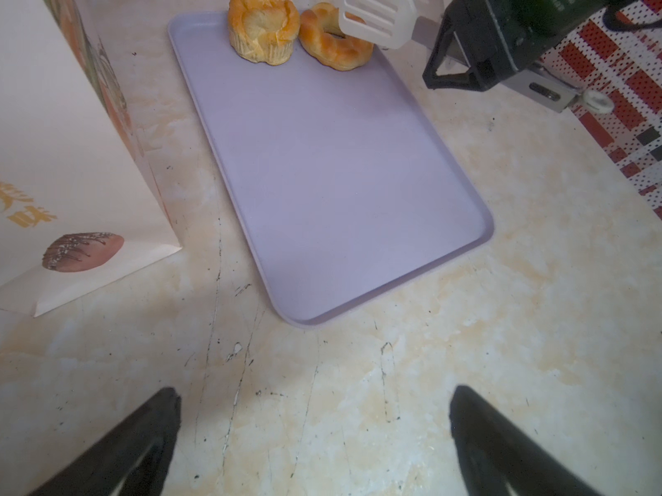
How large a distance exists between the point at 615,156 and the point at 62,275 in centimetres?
77.3

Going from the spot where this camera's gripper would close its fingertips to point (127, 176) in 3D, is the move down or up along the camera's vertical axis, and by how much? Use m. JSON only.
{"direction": "up", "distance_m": 0.086}

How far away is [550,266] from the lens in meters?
0.34

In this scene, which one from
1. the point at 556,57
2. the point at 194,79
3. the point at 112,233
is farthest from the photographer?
the point at 556,57

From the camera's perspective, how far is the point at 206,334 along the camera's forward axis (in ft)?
0.70

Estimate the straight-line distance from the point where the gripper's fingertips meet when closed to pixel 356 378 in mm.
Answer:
151

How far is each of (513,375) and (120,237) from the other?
0.35 m

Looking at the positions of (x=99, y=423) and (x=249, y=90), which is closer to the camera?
(x=99, y=423)

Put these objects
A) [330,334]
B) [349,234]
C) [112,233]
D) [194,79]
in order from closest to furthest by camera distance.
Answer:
1. [112,233]
2. [330,334]
3. [349,234]
4. [194,79]

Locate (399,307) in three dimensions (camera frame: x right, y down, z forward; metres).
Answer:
(0.064, 0.052, 0.268)

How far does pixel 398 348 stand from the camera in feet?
0.83

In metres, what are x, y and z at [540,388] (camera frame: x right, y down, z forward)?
(0.197, 0.124, 0.277)

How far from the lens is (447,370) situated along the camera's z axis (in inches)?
10.16

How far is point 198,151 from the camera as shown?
273mm

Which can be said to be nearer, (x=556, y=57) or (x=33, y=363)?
(x=33, y=363)

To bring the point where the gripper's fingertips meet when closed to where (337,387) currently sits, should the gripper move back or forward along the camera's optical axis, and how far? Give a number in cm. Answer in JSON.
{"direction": "forward", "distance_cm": 13.3}

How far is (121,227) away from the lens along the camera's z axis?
17.3 cm

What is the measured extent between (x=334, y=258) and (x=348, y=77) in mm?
245

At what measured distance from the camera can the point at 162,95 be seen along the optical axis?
0.942 ft

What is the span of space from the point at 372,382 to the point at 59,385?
0.23m

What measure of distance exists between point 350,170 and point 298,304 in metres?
0.15

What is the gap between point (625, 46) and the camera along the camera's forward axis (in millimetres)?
468

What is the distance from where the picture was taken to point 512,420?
25.7 centimetres

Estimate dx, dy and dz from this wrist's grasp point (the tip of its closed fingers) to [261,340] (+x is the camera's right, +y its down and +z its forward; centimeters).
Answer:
(-5.0, 2.0, 13.0)

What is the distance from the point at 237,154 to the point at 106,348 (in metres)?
0.19

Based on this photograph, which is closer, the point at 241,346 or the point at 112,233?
the point at 112,233

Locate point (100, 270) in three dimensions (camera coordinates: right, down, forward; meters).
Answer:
(-0.169, 0.015, 0.195)
